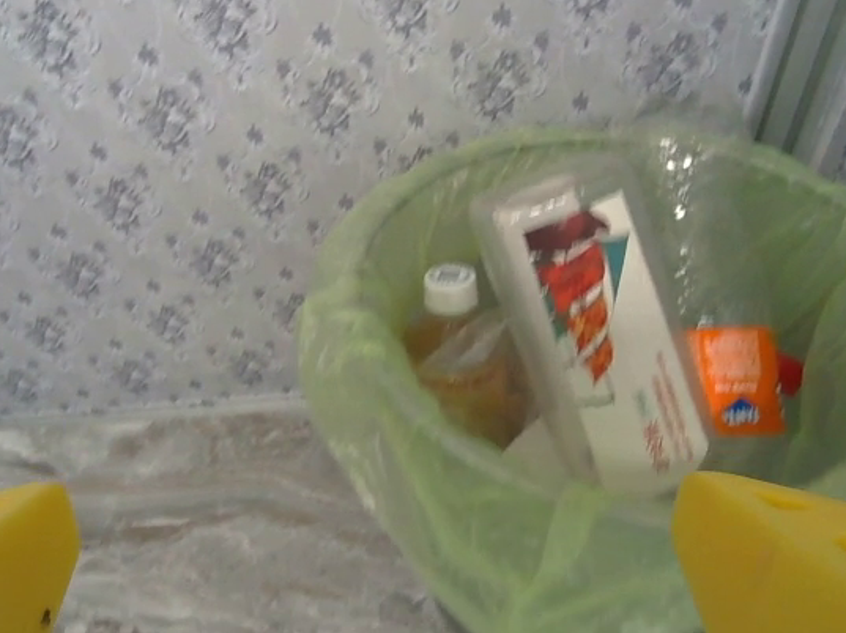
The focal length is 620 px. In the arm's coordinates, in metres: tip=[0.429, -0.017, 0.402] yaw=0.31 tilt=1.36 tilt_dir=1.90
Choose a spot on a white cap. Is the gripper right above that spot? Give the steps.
White cap: at (451, 290)
Going straight down, the gripper lands: below the image
Error right in the image ≈ 0.032 m
Error up in the image ≈ 0.214 m
Image right, in the arm's axes = (cos(yaw), sin(yaw)) = (cos(0.31), sin(0.31)) = (0.952, 0.305)
Image up, in the arm's axes = (-sin(yaw), cos(yaw)) = (-0.305, 0.952)
Move = error right · image right + error up · image up = 0.032 · (0.952, 0.305) + 0.214 · (-0.305, 0.952) = (-0.035, 0.213) m
Target = tip + move = (0.429, -0.017) + (-0.035, 0.213) = (0.394, 0.196) m
Distance to move = √((-0.035)² + 0.213²) = 0.216 m
Lined up (within 0.02 m)? 0.216 ≥ 0.02, so no
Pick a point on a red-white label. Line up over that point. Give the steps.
Red-white label: at (599, 325)
Going straight down, the gripper lands: below the image
Error right in the image ≈ 0.077 m
Error up in the image ≈ 0.115 m
Image right, in the arm's axes = (cos(yaw), sin(yaw)) = (cos(0.31), sin(0.31)) = (0.952, 0.305)
Image up, in the arm's axes = (-sin(yaw), cos(yaw)) = (-0.305, 0.952)
Move = error right · image right + error up · image up = 0.077 · (0.952, 0.305) + 0.115 · (-0.305, 0.952) = (0.038, 0.133) m
Target = tip + move = (0.429, -0.017) + (0.038, 0.133) = (0.467, 0.116) m
Distance to move = √(0.038² + 0.133²) = 0.138 m
Lined up to begin with (within 0.02 m)? 0.138 ≥ 0.02, so no
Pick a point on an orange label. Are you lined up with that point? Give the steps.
Orange label: at (736, 378)
Going straight down, the gripper lands: below the image
Error right in the image ≈ 0.156 m
Error up in the image ≈ 0.142 m
Image right, in the arm's axes = (cos(yaw), sin(yaw)) = (cos(0.31), sin(0.31)) = (0.952, 0.305)
Image up, in the arm's axes = (-sin(yaw), cos(yaw)) = (-0.305, 0.952)
Move = error right · image right + error up · image up = 0.156 · (0.952, 0.305) + 0.142 · (-0.305, 0.952) = (0.105, 0.183) m
Target = tip + move = (0.429, -0.017) + (0.105, 0.183) = (0.534, 0.166) m
Distance to move = √(0.105² + 0.183²) = 0.211 m
Lined up (within 0.02 m)? 0.211 ≥ 0.02, so no
